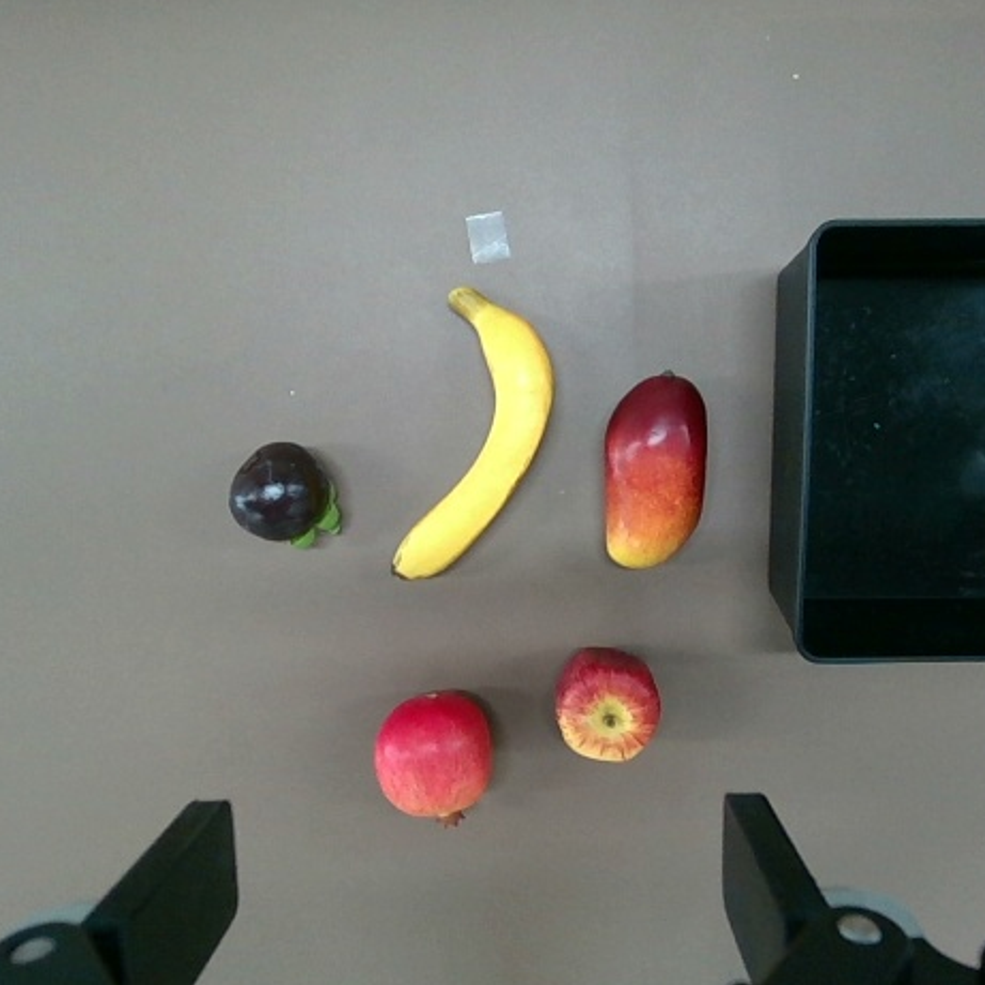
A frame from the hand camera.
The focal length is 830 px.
If the yellow banana @ 451,526 slid steadily rightward across the picture while the apple @ 607,706 stayed put, would their side-to-side gap shrink at first?
=> Yes.
A vertical partition drawn in the image halfway between the yellow banana @ 451,526 and the apple @ 607,706 splits the picture in two. Which part holds the yellow banana @ 451,526: right or left?
=> Left.
When a scanner sweeps this picture from top to bottom, does it reach the apple @ 607,706 earlier than the yellow banana @ 451,526?
=> No.
